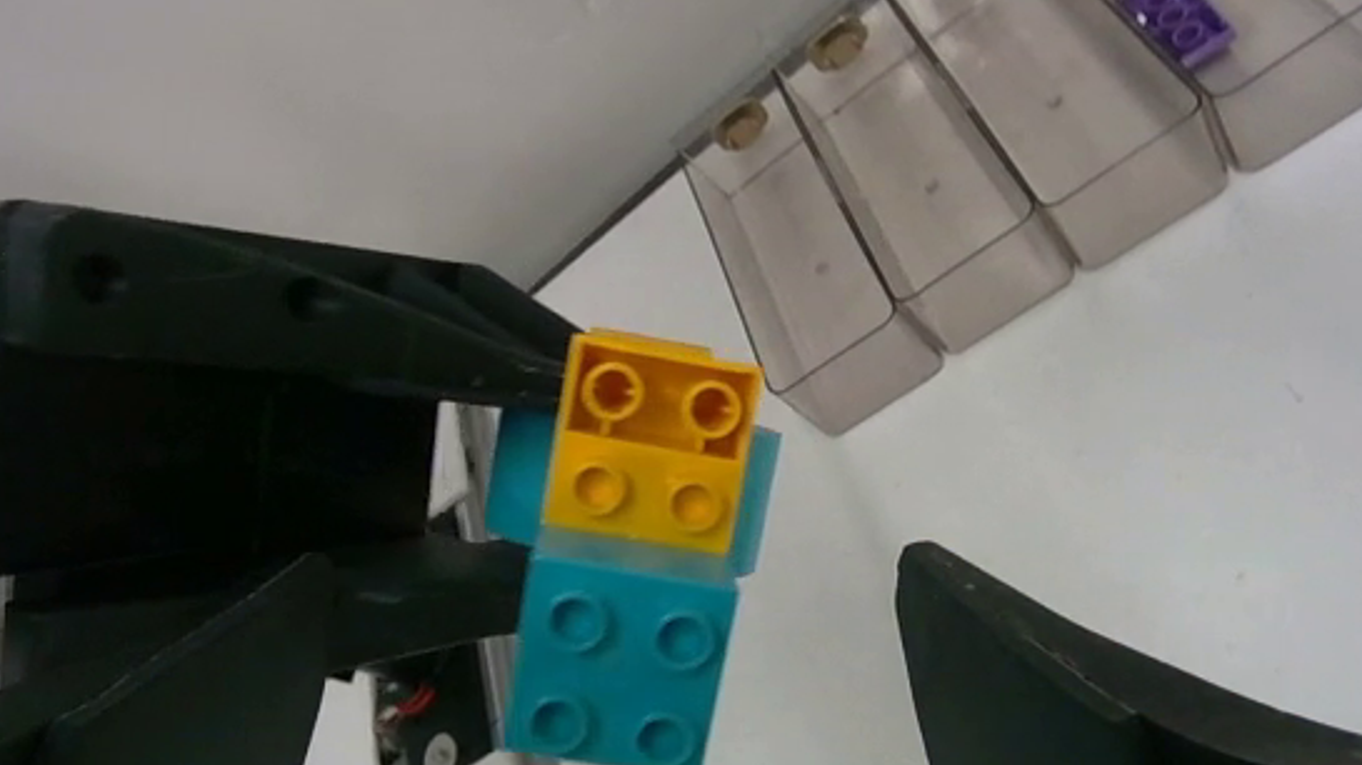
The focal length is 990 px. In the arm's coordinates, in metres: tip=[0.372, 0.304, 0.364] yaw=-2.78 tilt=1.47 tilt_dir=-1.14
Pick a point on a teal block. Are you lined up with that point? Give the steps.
Teal block: at (626, 626)
Going straight down, the gripper lands at: (615, 567)
Error right in the image: about -0.001 m
Error up in the image: about -0.007 m
Image right, in the arm's axes = (cos(yaw), sin(yaw)) = (cos(-2.78), sin(-2.78)) = (-0.935, -0.354)
Image up, in the arm's axes = (-sin(yaw), cos(yaw)) = (0.354, -0.935)
Move = error right * image right + error up * image up = -0.001 * (-0.935, -0.354) + (-0.007) * (0.354, -0.935) = (-0.002, 0.007) m
Target = tip + move = (0.372, 0.304) + (-0.002, 0.007) = (0.370, 0.311) m
Distance to move = sqrt((-0.002)^2 + 0.007^2) = 0.007 m
Lined up (within 0.02 m)? 0.007 < 0.02, so yes
